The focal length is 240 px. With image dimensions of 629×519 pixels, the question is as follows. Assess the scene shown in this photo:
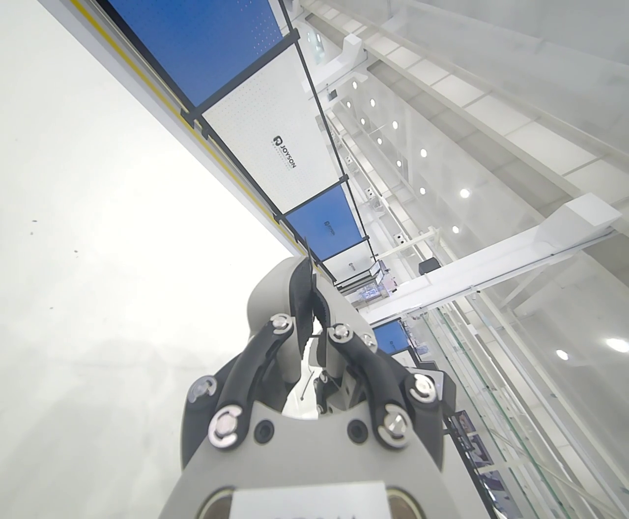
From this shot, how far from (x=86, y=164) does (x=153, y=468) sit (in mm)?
270

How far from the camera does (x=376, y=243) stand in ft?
19.122

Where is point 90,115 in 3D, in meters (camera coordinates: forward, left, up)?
(0.235, 0.243, 0.173)

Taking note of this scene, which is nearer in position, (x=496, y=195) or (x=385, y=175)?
(x=496, y=195)

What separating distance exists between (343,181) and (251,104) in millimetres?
1185

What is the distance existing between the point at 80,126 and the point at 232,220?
244mm

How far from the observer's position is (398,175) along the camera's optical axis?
20.181 feet

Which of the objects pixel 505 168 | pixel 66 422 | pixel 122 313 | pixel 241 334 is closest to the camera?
pixel 66 422

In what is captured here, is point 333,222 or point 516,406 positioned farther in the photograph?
point 516,406

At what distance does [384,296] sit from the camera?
4.162 metres

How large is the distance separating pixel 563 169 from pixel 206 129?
14.557 ft

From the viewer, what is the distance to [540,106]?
292.5 cm

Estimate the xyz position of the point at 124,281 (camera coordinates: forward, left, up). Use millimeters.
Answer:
(196, 167, -7)

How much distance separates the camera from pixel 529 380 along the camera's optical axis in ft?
13.610

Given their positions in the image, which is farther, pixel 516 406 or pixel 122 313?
pixel 516 406

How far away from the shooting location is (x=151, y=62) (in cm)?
154.5

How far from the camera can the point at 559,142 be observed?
116.13 inches

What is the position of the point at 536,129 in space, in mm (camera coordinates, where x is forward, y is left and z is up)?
(3112, -3286, 2115)

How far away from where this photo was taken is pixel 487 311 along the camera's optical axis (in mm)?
4740

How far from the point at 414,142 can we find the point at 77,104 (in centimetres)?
634.4

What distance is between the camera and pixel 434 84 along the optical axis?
395.5cm

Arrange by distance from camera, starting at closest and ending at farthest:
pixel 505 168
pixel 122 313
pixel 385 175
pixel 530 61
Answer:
1. pixel 122 313
2. pixel 530 61
3. pixel 505 168
4. pixel 385 175

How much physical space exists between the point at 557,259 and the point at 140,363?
4576 mm
